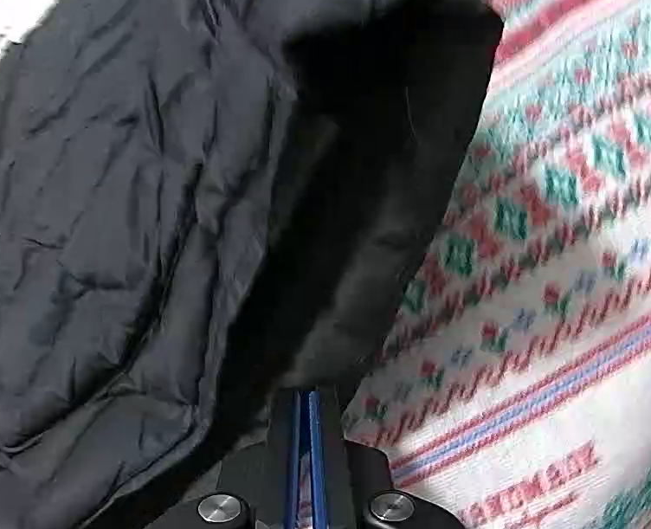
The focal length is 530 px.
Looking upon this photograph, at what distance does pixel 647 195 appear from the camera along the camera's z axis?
0.13 metres

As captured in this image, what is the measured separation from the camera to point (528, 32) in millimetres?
176

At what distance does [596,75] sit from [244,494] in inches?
6.27

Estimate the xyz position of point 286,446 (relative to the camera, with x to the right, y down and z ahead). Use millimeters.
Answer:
(-7, 35, 98)

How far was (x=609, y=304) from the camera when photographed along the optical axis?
0.417 ft

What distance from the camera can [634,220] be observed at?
13.1 centimetres

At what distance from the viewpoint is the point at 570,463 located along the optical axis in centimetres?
11.7

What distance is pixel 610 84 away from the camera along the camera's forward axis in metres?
0.15

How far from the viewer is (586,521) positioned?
0.11 m

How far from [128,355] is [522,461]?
12.3cm

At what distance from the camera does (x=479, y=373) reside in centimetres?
13.8

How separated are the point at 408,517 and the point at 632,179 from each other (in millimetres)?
114

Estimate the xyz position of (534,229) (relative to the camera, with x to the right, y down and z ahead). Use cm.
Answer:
(6.0, -1.0, 14.6)

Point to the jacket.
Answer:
(64, 195)

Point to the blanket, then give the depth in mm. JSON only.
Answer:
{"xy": [635, 176], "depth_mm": 135}
